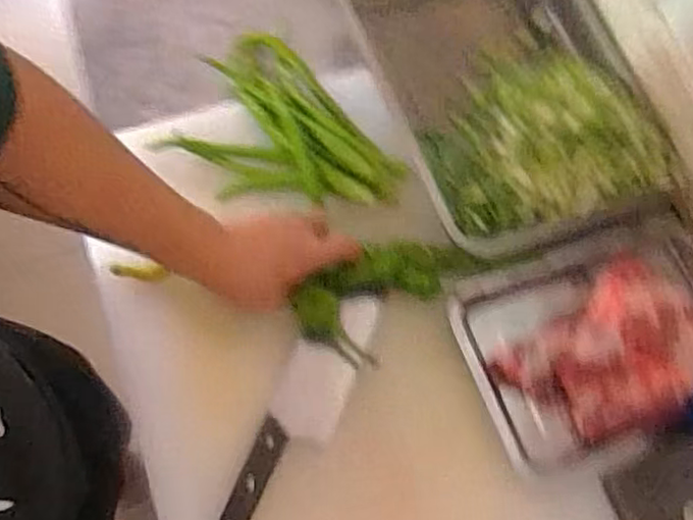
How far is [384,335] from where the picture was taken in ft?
2.165

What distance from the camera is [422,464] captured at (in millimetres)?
620

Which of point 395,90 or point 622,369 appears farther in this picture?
point 395,90

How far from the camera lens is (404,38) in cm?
80.6

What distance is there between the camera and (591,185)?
0.681 meters

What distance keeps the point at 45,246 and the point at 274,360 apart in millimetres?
467

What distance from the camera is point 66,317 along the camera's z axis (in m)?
0.974

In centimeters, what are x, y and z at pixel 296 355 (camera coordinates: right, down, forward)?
(-4.7, 9.4, 63.8)

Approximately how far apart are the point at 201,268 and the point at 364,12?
16.96 inches

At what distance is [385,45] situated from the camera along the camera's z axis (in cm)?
80.6

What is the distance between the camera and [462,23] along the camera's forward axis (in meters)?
0.805

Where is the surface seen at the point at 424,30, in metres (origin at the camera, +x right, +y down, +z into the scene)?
(0.098, -0.276, 0.807)

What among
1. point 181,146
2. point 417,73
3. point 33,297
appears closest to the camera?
point 181,146

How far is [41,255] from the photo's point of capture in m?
0.952

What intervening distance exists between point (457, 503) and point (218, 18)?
2.035 ft

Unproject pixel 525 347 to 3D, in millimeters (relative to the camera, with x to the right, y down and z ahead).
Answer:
(177, 86, 622)

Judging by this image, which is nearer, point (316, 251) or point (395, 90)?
point (316, 251)

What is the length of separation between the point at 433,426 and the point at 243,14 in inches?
21.23

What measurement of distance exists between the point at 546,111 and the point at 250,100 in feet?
1.067

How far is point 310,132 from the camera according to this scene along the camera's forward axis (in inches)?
27.93

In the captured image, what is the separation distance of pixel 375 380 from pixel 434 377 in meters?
0.060

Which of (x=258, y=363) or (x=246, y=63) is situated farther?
(x=246, y=63)

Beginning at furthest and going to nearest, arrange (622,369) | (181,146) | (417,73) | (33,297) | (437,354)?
(33,297) > (417,73) > (181,146) > (437,354) > (622,369)
